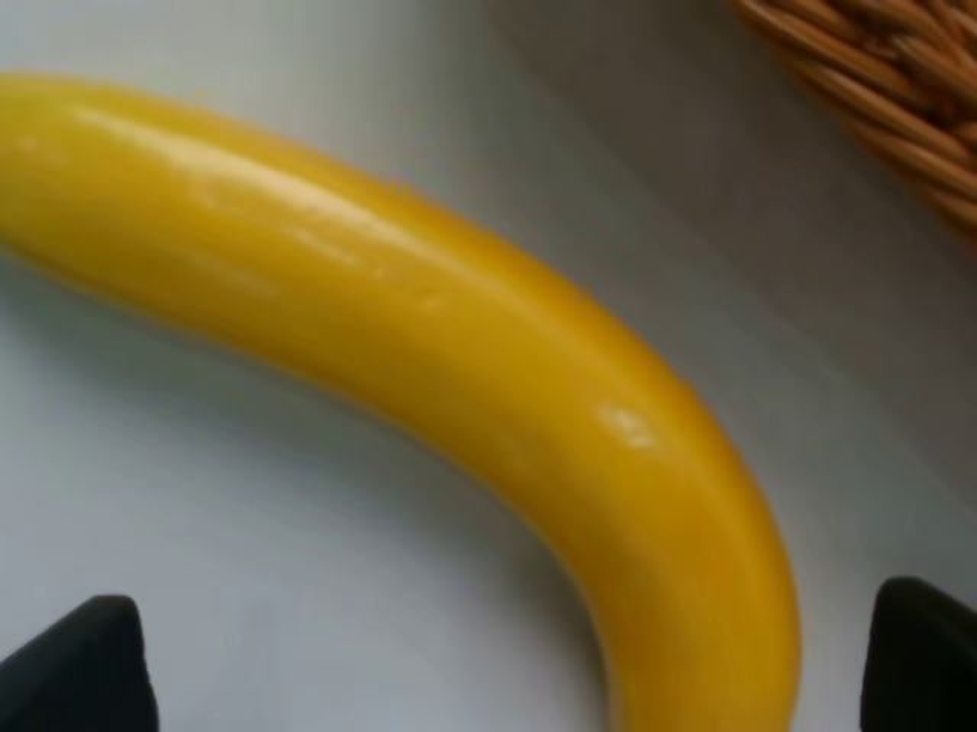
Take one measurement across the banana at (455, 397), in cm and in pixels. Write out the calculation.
Physical size ≈ 17.4 cm
Opposite edges: (47, 76), (799, 668)
Apparent size = √((799 − 47)² + (668 − 76)²) = 957 px
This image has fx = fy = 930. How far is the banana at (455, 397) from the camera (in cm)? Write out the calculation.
Depth = focal length × physical size / apparent size = 930 × 17.4 / 957 = 16.9 cm
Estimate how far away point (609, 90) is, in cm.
19.5
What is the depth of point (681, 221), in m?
0.201
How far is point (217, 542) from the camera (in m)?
0.198
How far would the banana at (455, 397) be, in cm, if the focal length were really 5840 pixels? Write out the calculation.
Depth = focal length × physical size / apparent size = 5840 × 17.4 / 957 = 106.2 cm
